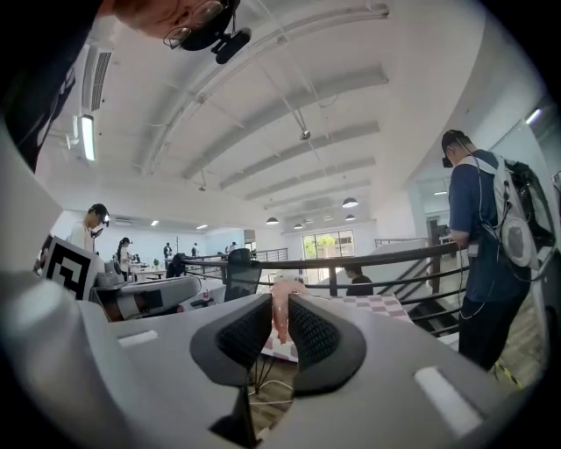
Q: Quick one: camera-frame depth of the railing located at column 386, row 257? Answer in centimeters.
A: about 81.5 centimeters
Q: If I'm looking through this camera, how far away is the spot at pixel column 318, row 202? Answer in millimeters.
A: about 5982 millimeters
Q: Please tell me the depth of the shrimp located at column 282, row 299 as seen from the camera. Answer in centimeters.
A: about 9.8 centimeters
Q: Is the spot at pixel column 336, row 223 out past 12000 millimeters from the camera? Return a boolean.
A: false
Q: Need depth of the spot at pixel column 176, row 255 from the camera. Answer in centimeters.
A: about 216.6 centimeters
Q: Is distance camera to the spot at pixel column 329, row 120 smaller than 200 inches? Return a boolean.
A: true
